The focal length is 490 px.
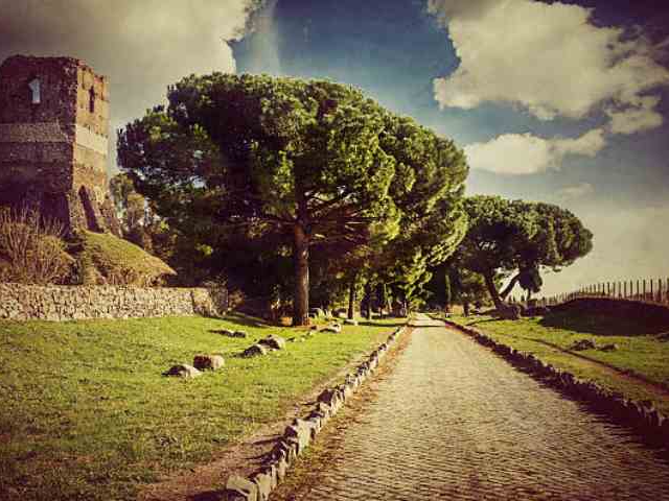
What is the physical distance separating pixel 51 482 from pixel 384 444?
4.31 m

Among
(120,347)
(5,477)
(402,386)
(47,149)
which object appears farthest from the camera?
(47,149)

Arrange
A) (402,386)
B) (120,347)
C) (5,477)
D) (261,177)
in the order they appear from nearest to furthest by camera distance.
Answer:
(5,477), (402,386), (120,347), (261,177)

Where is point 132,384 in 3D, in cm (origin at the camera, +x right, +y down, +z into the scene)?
(-473, 314, 1117)

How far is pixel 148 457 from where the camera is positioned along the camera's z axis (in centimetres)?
632

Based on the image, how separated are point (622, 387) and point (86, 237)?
46131mm

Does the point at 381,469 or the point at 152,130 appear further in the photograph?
the point at 152,130

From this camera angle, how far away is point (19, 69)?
5113 centimetres

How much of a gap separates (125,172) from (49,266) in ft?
22.7

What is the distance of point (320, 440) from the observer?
7.31m

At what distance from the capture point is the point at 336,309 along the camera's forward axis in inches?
2081

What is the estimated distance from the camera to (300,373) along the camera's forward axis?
13.3 metres

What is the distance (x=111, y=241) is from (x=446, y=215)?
31.9m

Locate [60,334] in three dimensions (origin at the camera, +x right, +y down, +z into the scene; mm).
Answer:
(-9192, 2818, 15898)

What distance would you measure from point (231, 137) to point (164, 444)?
24494 millimetres

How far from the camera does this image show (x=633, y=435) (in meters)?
7.68

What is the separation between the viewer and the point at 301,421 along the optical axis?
24.7ft

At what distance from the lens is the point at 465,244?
206ft

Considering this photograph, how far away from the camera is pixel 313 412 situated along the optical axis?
8.29m

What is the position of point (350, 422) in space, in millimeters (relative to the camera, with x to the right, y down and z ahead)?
(277, 2971, 8419)

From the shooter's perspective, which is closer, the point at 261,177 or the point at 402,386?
the point at 402,386

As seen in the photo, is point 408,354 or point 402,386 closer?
point 402,386

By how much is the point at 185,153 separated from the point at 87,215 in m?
30.6
